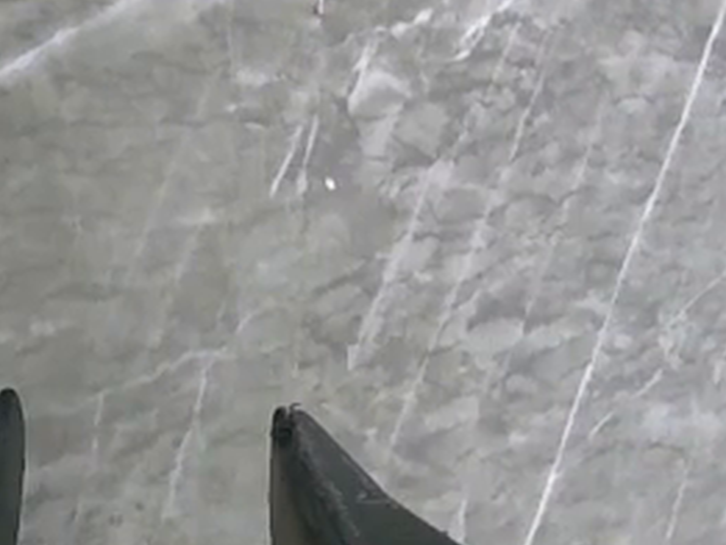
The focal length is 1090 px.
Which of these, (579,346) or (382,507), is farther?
(579,346)

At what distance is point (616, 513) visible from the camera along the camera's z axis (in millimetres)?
443

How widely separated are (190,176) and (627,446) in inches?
8.68

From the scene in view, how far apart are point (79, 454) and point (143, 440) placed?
2.0cm

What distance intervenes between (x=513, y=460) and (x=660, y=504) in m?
0.088

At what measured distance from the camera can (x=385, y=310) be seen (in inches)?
14.37

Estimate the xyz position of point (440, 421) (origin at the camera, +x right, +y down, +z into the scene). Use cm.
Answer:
(2.6, 5.1, 38.3)

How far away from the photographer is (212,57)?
318 mm

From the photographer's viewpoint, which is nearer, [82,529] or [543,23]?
[82,529]

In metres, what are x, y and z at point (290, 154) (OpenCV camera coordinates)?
(-0.023, -0.036, 0.338)

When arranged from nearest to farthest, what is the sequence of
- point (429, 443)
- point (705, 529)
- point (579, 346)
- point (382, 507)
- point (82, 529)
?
point (382, 507)
point (82, 529)
point (429, 443)
point (579, 346)
point (705, 529)

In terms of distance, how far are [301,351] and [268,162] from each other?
0.199 feet

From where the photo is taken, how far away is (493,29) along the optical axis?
1.267ft

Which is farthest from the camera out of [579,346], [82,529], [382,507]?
[579,346]

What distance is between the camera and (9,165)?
28.2 cm

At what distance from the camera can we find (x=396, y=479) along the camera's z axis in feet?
1.223

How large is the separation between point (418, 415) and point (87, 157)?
0.148 m

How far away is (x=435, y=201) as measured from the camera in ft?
1.229

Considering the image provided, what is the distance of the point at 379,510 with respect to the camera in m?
0.107

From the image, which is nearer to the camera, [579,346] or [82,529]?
[82,529]

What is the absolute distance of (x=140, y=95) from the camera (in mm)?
305

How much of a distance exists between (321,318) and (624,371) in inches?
5.76

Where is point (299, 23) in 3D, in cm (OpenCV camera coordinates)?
(-2.0, -7.6, 33.6)
